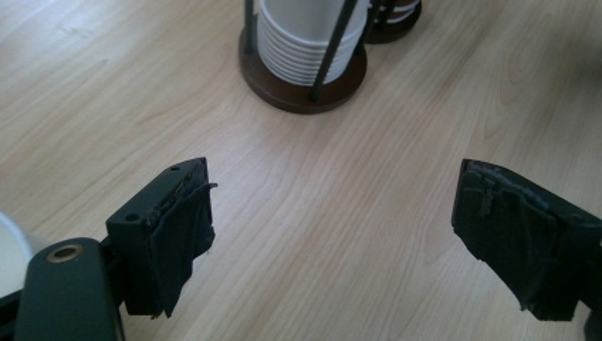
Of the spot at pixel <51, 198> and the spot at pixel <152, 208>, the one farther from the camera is the spot at pixel <51, 198>.
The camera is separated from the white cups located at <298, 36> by 8 inches.
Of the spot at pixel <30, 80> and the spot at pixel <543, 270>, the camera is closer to the spot at pixel <543, 270>.
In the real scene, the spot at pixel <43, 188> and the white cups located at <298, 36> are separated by 7 inches, point to point.
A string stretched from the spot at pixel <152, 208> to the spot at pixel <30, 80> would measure 9 inches.
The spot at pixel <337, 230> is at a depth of 8 inches.
